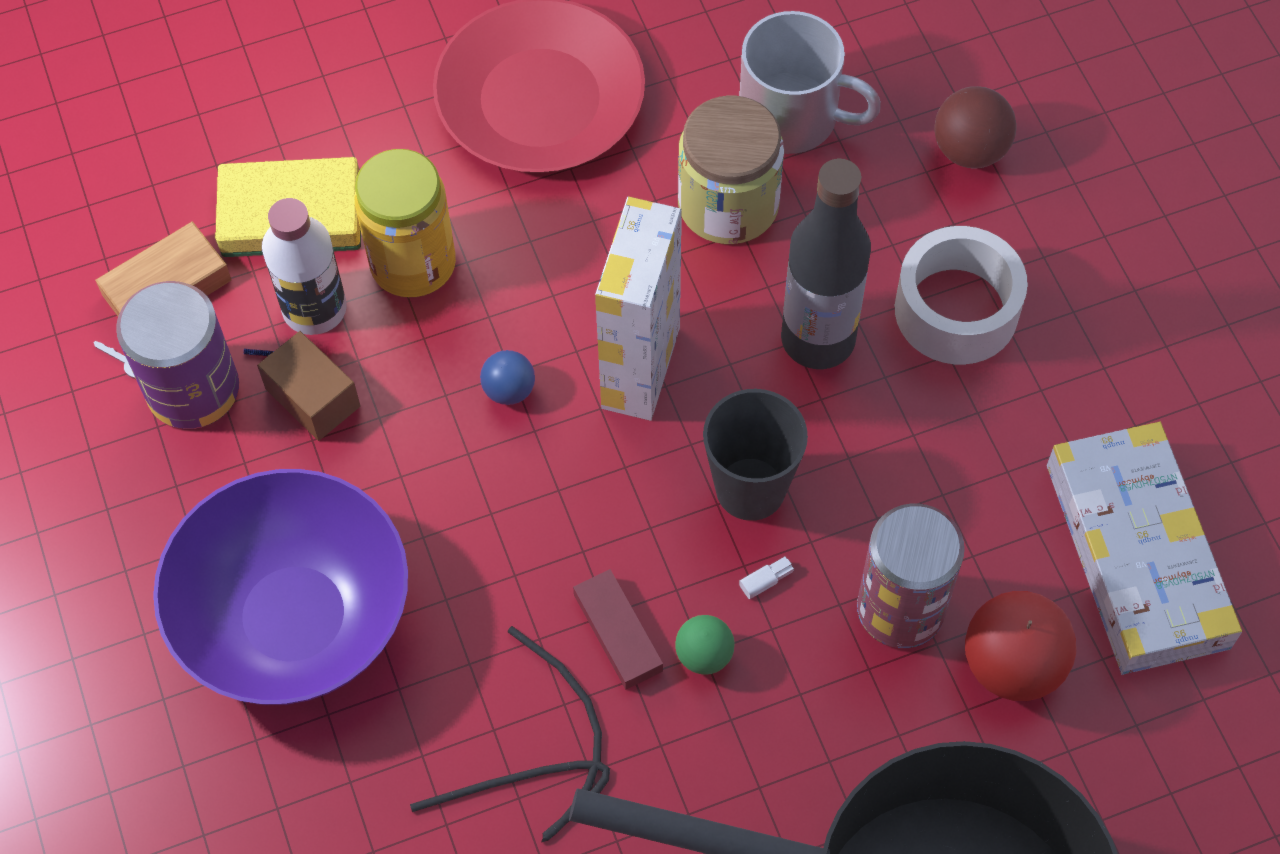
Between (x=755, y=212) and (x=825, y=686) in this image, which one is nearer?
(x=825, y=686)

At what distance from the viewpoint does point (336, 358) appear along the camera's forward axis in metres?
1.721

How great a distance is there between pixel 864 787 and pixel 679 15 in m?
0.741

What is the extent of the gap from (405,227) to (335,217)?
0.116 m

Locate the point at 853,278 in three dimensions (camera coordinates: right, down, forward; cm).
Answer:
(15.8, -11.0, 159.6)

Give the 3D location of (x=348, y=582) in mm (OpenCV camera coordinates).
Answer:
(-220, 117, 1628)

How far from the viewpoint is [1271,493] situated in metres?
1.661

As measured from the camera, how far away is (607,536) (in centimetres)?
165.0

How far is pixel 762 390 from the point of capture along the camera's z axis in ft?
5.249

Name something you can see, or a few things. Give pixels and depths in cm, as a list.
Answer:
- cup [754,451]: 166.5 cm
- plug [765,577]: 162.1 cm

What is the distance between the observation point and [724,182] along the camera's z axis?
1685 millimetres

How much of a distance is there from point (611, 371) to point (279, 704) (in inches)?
13.78

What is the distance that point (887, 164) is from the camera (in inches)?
70.85

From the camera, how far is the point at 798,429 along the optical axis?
159.7 cm

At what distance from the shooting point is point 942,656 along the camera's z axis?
1.604 m

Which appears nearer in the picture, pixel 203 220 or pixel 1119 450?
pixel 1119 450

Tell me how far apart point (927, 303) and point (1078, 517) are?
22.8 centimetres
